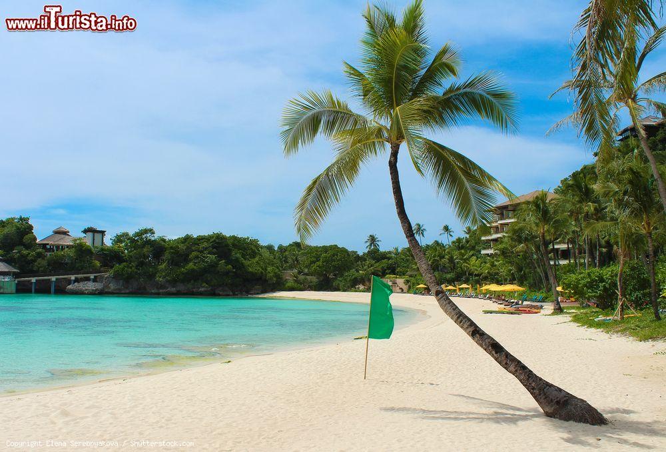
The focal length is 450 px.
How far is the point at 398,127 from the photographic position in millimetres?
6402

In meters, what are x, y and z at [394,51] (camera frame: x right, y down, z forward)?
(0.94, -2.67, 6.86)

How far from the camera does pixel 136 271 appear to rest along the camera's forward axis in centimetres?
6525

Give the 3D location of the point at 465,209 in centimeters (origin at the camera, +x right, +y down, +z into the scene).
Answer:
(221, -27, 747)

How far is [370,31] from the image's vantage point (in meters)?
7.68

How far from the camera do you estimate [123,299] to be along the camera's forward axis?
58969mm

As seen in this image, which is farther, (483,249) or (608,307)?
(483,249)

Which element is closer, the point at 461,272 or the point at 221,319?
the point at 221,319

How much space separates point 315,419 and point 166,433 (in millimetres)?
2091

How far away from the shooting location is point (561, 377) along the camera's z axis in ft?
30.2

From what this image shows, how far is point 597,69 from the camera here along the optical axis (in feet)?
21.1

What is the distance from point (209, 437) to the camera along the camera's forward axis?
5840 millimetres

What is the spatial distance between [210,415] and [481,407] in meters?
4.22

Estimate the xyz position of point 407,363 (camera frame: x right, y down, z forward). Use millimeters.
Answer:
(1947, 3557, 11625)

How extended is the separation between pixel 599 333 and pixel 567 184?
21638 millimetres

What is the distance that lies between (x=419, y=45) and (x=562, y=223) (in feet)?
78.8

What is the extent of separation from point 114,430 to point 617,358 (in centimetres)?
1099

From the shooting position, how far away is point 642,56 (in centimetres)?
880

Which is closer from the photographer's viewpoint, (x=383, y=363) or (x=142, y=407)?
(x=142, y=407)

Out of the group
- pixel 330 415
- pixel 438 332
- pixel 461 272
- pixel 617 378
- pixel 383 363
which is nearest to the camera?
pixel 330 415

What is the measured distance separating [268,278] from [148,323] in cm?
4248

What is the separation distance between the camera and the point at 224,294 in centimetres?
6725

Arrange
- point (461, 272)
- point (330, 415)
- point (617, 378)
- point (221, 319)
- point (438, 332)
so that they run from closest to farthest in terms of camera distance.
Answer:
1. point (330, 415)
2. point (617, 378)
3. point (438, 332)
4. point (221, 319)
5. point (461, 272)
